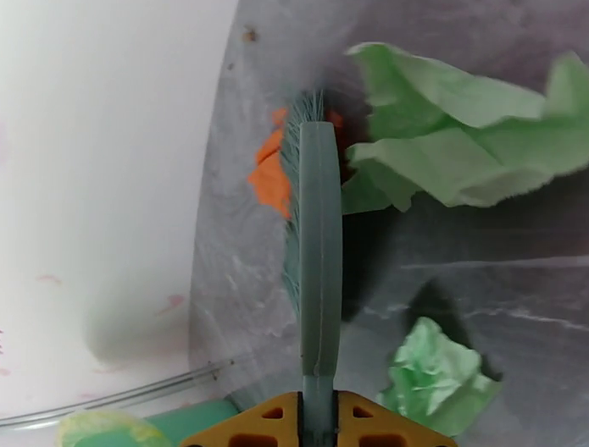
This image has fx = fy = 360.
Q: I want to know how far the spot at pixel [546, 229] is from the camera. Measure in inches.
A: approximately 3.2 in
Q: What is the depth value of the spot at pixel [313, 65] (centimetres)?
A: approximately 15.7 cm
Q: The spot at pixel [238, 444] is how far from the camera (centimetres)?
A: approximately 6.8 cm
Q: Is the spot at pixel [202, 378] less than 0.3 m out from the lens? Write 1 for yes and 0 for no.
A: 0
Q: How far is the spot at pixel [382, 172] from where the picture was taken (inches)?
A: approximately 4.6 in
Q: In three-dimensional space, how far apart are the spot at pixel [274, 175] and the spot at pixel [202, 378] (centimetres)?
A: approximately 57.0 cm
